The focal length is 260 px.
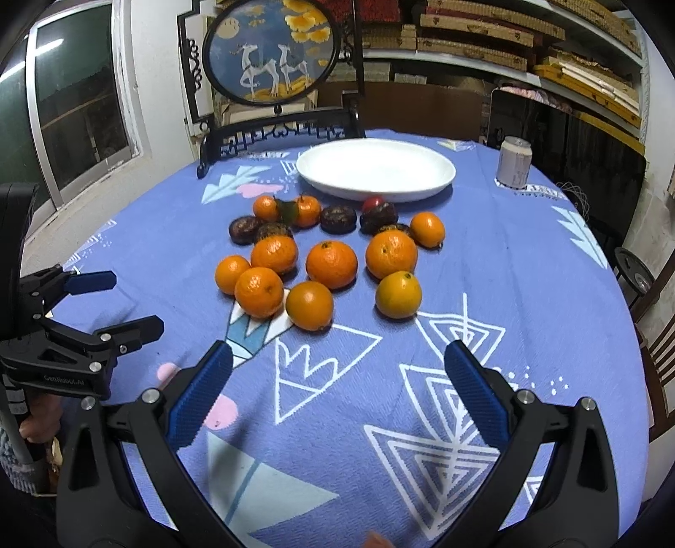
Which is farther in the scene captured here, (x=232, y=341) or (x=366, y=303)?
(x=366, y=303)

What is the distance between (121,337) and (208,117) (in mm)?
555

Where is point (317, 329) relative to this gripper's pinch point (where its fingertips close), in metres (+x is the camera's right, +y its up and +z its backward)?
(-0.016, -0.009, -0.057)

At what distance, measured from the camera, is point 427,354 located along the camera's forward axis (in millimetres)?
174

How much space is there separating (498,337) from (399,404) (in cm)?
10.0

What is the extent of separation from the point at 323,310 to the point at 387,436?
0.098 m

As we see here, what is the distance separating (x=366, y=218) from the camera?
10.85 inches

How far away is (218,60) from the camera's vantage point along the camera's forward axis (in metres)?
0.388

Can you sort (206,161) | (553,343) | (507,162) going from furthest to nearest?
(206,161)
(507,162)
(553,343)

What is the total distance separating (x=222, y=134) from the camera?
0.507m

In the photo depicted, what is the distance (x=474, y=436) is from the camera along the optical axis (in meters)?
0.119

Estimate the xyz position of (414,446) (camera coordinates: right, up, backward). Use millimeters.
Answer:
(45, -106, -122)

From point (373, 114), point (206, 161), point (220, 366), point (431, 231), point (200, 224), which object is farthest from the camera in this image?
point (373, 114)

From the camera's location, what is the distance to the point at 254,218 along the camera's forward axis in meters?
0.295

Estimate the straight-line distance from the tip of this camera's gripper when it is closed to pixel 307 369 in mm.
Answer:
60

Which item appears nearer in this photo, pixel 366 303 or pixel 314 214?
pixel 366 303

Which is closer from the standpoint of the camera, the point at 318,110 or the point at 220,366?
the point at 220,366

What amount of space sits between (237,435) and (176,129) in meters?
1.598

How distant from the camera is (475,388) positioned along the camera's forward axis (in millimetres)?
76

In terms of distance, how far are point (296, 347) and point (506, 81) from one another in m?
1.406

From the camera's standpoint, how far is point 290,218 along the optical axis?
0.936 feet

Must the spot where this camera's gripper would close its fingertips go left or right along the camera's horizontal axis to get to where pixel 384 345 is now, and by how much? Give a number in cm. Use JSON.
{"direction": "right", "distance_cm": 3.3}

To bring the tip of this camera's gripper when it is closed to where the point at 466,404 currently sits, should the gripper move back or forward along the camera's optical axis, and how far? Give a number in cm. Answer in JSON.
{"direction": "back", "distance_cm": 4.9}

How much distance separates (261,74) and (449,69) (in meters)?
0.984

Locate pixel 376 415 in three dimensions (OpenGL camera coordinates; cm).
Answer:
(2.4, -9.3, -14.3)

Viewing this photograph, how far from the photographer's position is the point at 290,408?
0.486ft

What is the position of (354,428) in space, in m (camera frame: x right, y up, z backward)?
(0.010, -0.099, -0.136)
